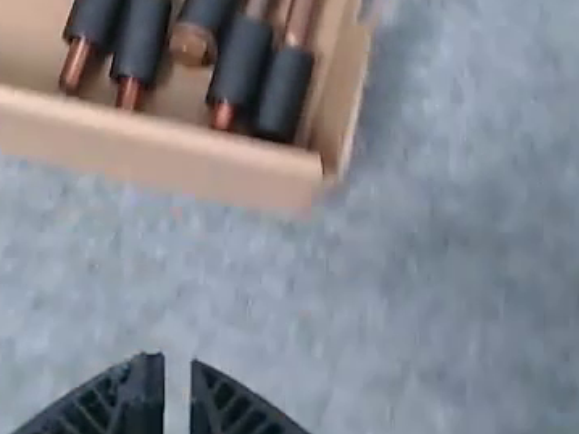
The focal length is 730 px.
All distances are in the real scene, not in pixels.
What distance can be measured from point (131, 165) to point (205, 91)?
0.179 feet

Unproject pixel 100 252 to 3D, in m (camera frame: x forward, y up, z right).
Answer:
(0.270, -0.013, -0.071)

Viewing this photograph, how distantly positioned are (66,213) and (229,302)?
0.232ft

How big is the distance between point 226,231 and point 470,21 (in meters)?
0.130

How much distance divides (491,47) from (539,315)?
0.353ft

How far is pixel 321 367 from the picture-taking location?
27.1 centimetres

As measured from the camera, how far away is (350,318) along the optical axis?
276 mm

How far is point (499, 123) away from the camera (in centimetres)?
29.8

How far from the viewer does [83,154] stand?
0.797 ft

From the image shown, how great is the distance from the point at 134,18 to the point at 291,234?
100mm

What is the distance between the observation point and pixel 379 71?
0.976 feet

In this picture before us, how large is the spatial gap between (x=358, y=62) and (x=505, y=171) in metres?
0.093

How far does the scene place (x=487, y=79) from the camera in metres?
0.301

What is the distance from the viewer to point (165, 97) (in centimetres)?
28.2

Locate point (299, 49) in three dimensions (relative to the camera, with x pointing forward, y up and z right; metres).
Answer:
(0.281, 0.063, 0.003)

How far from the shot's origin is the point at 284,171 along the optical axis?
0.698ft

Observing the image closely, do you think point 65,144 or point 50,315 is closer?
point 65,144

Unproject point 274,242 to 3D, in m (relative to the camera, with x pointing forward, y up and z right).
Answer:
(0.278, -0.010, -0.006)

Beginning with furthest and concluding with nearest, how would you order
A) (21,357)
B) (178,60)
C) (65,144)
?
(178,60) > (21,357) > (65,144)

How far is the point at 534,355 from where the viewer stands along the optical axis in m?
0.280

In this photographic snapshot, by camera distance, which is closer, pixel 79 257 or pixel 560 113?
pixel 79 257

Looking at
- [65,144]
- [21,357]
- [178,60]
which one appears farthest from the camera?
[178,60]
